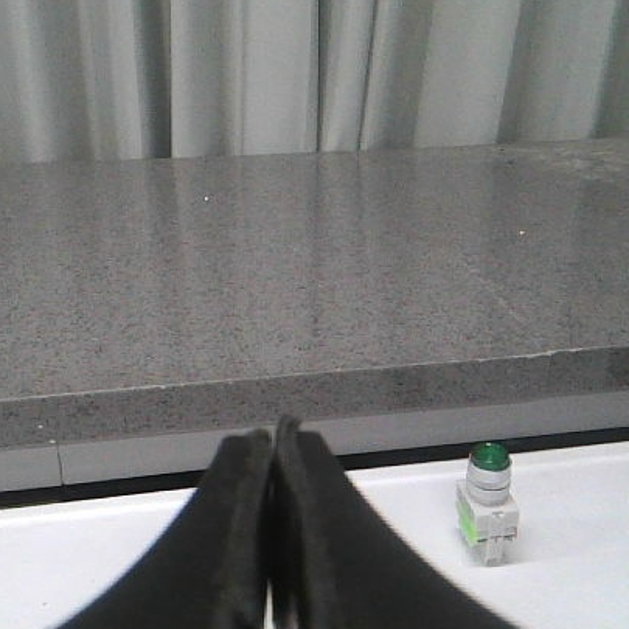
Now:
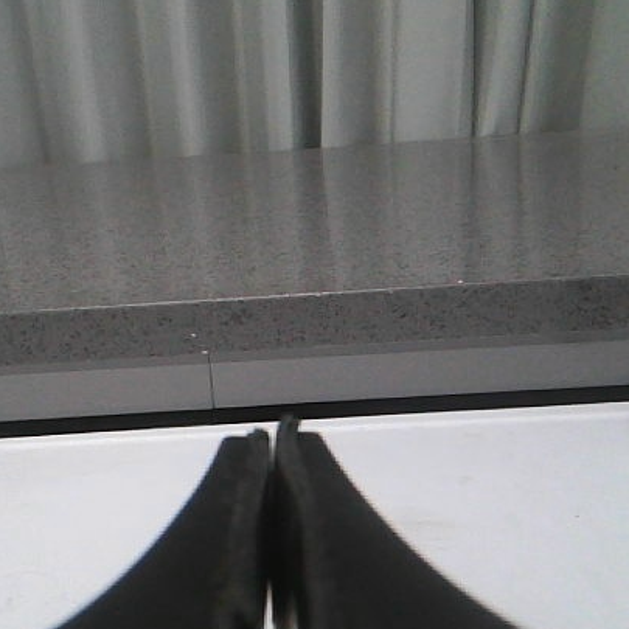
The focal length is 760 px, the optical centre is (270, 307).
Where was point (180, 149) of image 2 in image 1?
[26, 151]
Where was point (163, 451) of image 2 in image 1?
[13, 539]
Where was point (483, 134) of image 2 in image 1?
[328, 149]
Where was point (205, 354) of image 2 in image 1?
[53, 442]
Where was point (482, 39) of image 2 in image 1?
[327, 57]
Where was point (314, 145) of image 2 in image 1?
[165, 153]
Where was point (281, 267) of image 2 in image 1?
[128, 346]
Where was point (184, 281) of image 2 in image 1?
[30, 367]
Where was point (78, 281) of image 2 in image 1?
out of view
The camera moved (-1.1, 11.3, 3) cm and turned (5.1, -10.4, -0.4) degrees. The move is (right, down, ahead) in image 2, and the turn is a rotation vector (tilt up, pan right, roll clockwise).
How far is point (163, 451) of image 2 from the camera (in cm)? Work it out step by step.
Same point in image 1: (13, 539)
Lens distortion: small
With the camera's turn undone = (13, 539) rotated by (-5.1, 10.4, 0.4) degrees = (152, 602)
Parallax in y = 602 - 451 = 151 px
Pixels from centre = 602 - 307 = 295 px
Depth = (focal length * move down - pixels from centre * move ahead) / parallax = (760 * 11.3 - 295 * 3) / 151 = (8588 - 885) / 151 = 7703 / 151 = 51.0 cm
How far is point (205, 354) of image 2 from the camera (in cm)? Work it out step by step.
Same point in image 1: (53, 442)
Lens distortion: small
With the camera's turn undone = (53, 442) rotated by (-5.1, 10.4, 0.4) degrees = (193, 506)
Parallax in y = 506 - 354 = 152 px
Pixels from centre = 506 - 307 = 199 px
Depth = (focal length * move down - pixels from centre * move ahead) / parallax = (760 * 11.3 - 199 * 3) / 152 = (8588 - 597) / 152 = 7991 / 152 = 52.6 cm
